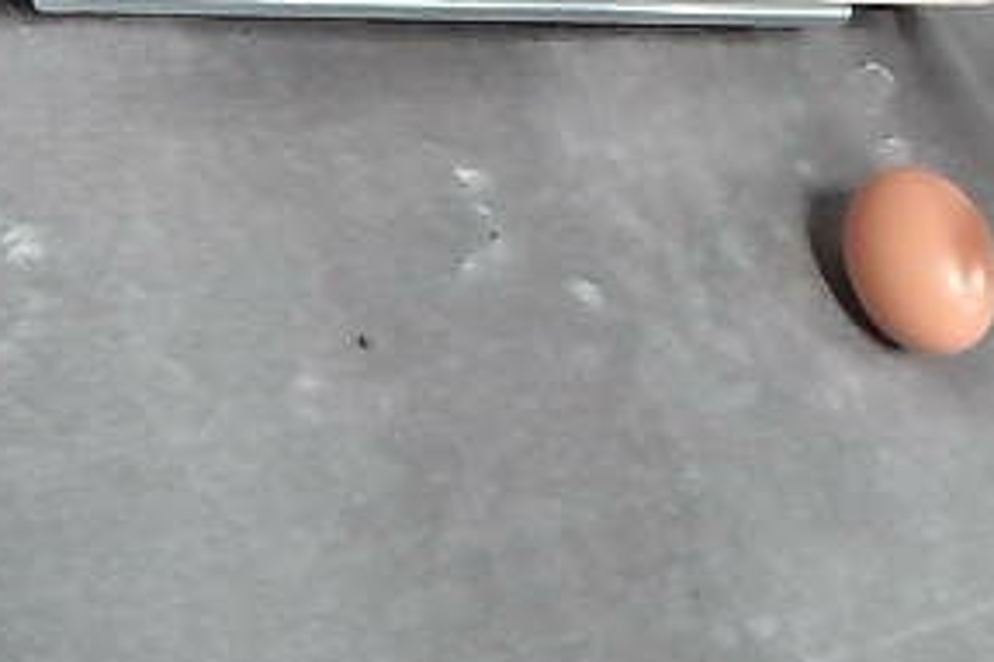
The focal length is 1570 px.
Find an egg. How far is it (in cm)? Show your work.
Position in the image: (926, 272)
Edge pixels: (880, 175), (967, 348)
Apparent size = √((967 − 880)² + (348 − 175)²) = 194 px
Real size ≈ 5.8 cm
Depth = focal length × real size ÷ apparent size = 1570 × 5.8 ÷ 194 = 46.9 cm
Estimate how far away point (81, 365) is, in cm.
34.3
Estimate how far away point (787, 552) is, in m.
0.418
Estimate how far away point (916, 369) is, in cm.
48.2
